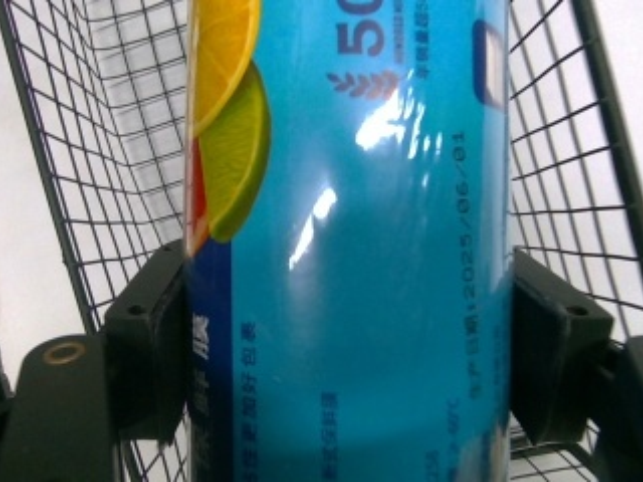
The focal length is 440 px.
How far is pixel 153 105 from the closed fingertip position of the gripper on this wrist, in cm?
12.5

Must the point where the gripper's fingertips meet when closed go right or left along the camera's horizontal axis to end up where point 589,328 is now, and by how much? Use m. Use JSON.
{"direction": "right", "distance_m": 0.041}

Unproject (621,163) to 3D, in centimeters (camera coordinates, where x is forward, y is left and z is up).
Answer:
(11.0, -7.2, 1.9)

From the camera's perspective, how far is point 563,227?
0.633ft

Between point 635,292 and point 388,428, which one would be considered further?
point 635,292

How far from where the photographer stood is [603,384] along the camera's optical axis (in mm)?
71

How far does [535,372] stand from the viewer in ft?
0.255

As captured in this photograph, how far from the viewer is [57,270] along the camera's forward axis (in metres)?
0.192

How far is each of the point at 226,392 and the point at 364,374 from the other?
21mm

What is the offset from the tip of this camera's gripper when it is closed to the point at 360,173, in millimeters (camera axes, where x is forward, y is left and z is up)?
(-55, -4, 16)

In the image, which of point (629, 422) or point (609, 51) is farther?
point (609, 51)

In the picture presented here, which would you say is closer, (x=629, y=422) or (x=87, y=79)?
(x=629, y=422)

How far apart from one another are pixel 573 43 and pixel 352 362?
0.191 m

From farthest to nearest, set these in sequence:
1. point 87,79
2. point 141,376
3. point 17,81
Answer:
1. point 87,79
2. point 17,81
3. point 141,376

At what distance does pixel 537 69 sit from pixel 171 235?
172 millimetres

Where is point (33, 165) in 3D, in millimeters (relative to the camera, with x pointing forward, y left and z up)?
(189, 132, 35)

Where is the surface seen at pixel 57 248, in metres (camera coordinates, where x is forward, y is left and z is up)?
(0.192, 0.122, -0.003)

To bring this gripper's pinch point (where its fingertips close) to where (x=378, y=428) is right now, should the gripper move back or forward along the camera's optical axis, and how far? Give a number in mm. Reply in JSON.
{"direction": "back", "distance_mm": 52}

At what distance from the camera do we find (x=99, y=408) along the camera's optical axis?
0.174 feet

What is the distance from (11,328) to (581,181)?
0.863 feet

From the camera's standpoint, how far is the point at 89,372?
0.193 feet

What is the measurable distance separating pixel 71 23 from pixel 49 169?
9.4 cm

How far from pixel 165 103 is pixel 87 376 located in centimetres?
15.6

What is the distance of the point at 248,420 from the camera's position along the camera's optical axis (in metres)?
0.063

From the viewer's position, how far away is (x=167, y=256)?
0.288 ft

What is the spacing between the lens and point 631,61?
19.0 cm

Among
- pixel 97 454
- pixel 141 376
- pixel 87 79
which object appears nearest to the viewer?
pixel 97 454
